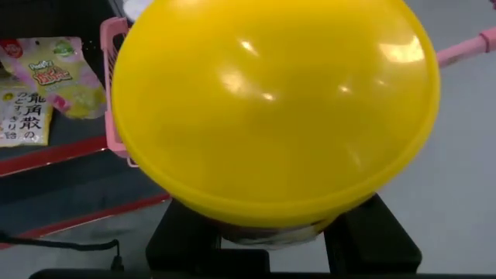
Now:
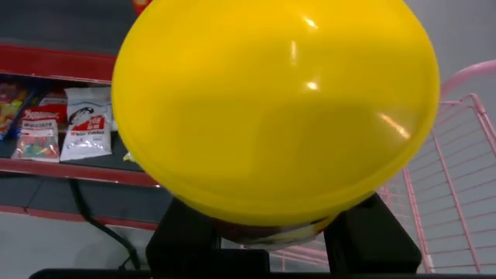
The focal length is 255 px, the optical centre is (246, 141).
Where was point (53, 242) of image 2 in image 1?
out of view
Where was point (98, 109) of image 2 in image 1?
out of view
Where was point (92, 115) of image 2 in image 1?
out of view
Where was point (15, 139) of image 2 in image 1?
out of view
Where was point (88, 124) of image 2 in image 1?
out of view
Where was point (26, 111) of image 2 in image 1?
out of view
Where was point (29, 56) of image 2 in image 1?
out of view
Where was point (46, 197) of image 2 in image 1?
out of view
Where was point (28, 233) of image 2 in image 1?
out of view
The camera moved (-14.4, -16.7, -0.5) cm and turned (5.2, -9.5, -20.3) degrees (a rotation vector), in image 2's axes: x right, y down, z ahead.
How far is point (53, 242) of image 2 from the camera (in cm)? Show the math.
In image 1: out of view, so can't triangulate
Depth ≈ 105.2 cm
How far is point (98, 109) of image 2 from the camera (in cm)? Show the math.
In image 1: out of view, so can't triangulate
Depth ≈ 73.1 cm
